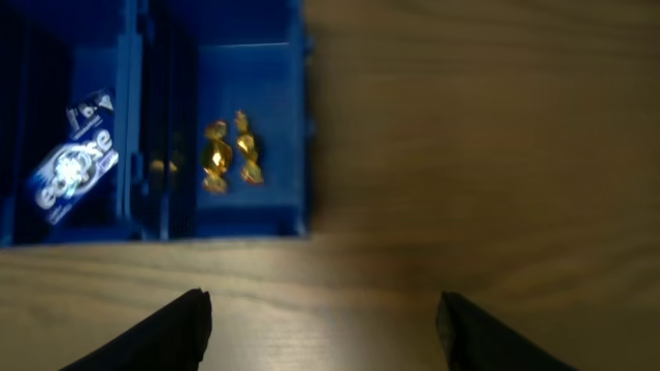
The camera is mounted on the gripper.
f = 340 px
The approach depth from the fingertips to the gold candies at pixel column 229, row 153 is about 18cm.
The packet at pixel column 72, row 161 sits 21cm from the gripper's fingertips.
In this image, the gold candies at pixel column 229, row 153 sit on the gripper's left.
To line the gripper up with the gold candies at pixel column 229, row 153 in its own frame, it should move 8cm left and 3cm down.
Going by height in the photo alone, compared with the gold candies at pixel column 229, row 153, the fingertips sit lower.
